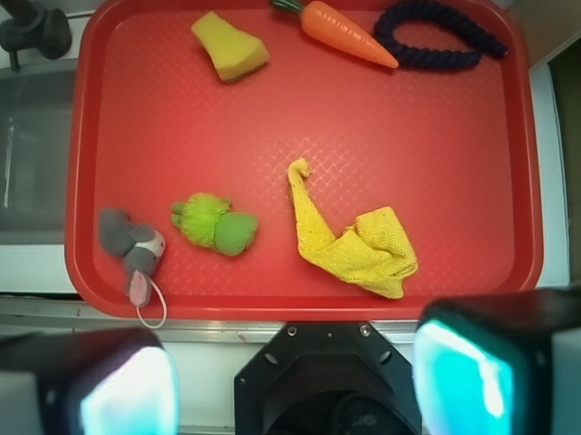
Prompt: I'd like to know the width of the green sponge seen at (228, 46). Answer in centimeters. Return JSON.
Response: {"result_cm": 3.9}

Prompt: I'd like to know the distance between the green sponge seen at (228, 46) and the fuzzy light-green plush toy seen at (216, 224). Answer in centimeters. Return JSON.
Response: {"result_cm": 15.8}

Prompt: From this vantage point, how far off is the orange carrot seen at (346, 34) in centimeters? Return JSON.
Response: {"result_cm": 28.7}

